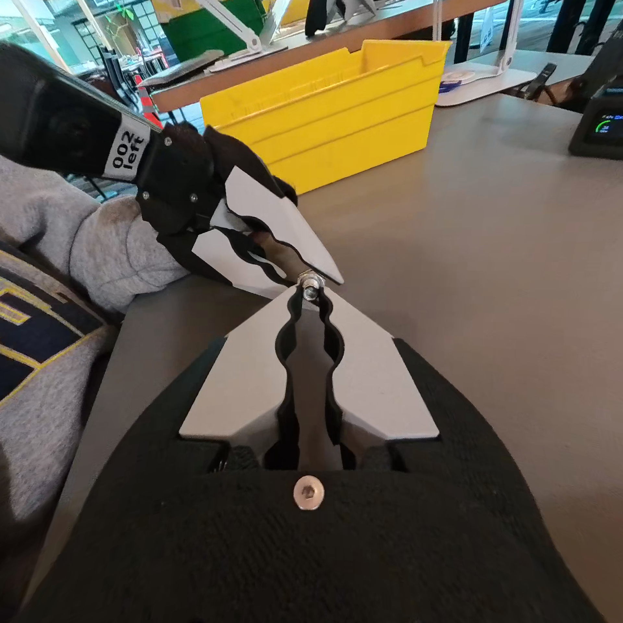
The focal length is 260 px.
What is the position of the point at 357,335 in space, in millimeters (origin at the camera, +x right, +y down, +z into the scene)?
(17, 9, 97)

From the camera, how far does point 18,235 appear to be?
0.781 ft

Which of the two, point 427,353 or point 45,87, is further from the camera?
point 427,353

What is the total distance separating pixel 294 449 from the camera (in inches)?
6.06

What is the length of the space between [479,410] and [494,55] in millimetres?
801

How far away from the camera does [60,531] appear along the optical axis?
153 millimetres

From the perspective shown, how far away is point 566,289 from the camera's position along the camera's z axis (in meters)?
0.181

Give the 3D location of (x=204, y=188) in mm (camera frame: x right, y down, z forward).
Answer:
(-72, -82, 175)

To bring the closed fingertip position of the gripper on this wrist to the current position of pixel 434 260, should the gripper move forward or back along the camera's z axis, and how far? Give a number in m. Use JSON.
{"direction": "forward", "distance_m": 0.072}

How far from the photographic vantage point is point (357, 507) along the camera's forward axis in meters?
0.048

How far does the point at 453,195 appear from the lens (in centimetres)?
27.9

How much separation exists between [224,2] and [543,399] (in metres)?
1.107

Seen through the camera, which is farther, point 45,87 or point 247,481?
point 45,87

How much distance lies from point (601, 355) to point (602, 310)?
3.6 centimetres

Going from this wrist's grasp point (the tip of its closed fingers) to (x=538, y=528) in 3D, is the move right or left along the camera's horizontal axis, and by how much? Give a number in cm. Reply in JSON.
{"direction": "right", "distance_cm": 4.2}

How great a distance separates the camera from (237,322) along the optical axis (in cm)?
22.9

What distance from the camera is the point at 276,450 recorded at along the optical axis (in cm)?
15.5

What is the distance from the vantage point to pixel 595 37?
4.858ft

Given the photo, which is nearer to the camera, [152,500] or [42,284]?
[152,500]

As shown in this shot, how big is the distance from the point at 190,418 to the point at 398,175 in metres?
0.361

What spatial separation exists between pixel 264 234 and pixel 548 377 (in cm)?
22.8

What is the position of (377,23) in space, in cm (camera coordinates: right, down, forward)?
(12.9, -56.2, 51.0)

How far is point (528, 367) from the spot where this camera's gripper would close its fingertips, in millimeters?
137

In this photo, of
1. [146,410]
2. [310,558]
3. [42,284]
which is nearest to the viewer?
[310,558]

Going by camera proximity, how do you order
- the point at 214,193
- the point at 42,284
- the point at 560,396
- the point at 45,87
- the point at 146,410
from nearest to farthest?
the point at 146,410 → the point at 45,87 → the point at 560,396 → the point at 214,193 → the point at 42,284

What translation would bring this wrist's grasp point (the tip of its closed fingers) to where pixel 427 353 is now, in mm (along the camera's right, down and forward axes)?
(77, 41, 21)

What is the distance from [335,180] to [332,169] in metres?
0.018
